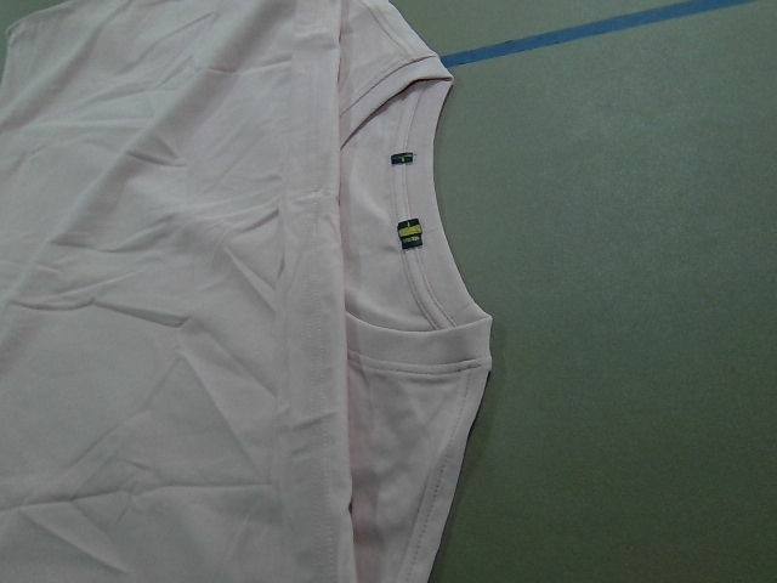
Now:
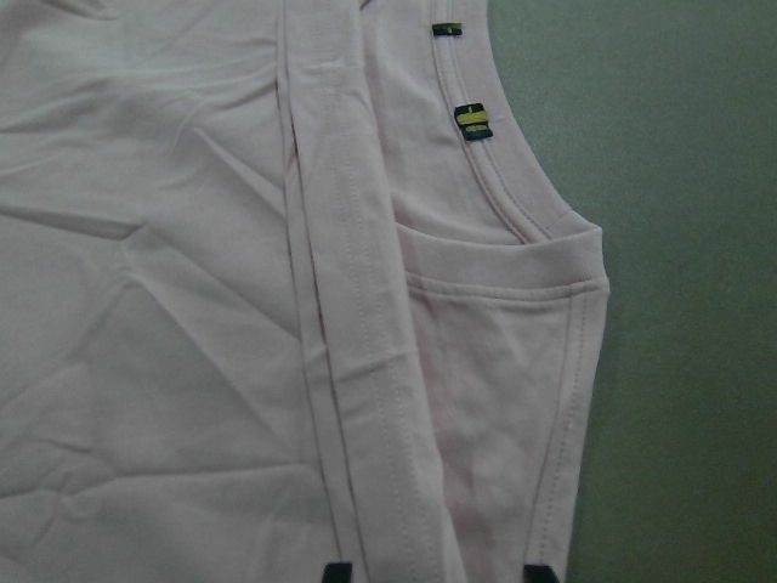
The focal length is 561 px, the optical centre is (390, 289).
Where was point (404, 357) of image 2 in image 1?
[333, 415]
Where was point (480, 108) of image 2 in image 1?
[416, 222]
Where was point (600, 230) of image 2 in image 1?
[490, 318]
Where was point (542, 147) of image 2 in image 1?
[459, 251]
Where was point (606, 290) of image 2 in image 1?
[487, 367]
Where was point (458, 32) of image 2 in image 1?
[409, 159]
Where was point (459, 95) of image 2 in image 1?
[403, 212]
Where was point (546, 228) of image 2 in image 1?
[451, 318]
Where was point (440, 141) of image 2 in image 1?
[386, 249]
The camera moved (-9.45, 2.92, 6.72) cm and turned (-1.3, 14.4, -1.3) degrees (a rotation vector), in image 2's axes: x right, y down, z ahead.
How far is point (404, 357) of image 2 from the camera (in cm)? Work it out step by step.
Match in image 1: (333, 415)
Lens distortion: small
Without the rotation = (333, 415) rotated by (1.3, -14.4, 1.3) degrees = (181, 406)
Shift in x = 181 - 404 = -223 px
Pixels from centre = 181 - 390 = -209 px
Depth = (focal length * move right - pixels from centre * move ahead) / shift = (561 * (-9.45) - (-209) * 6.72) / (-223) = (-5301.45 - (-1404.48)) / (-223) = -3896.97 / (-223) = 17.5 cm
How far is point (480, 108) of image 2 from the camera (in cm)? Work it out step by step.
Match in image 1: (416, 222)
Lens distortion: small
Without the rotation = (416, 222) rotated by (1.3, -14.4, 1.3) degrees = (275, 207)
Shift in x = 275 - 480 = -205 px
Pixels from centre = 275 - 390 = -115 px
Depth = (focal length * move right - pixels from centre * move ahead) / shift = (561 * (-9.45) - (-115) * 6.72) / (-205) = (-5301.45 - (-772.8)) / (-205) = -4528.65 / (-205) = 22.1 cm
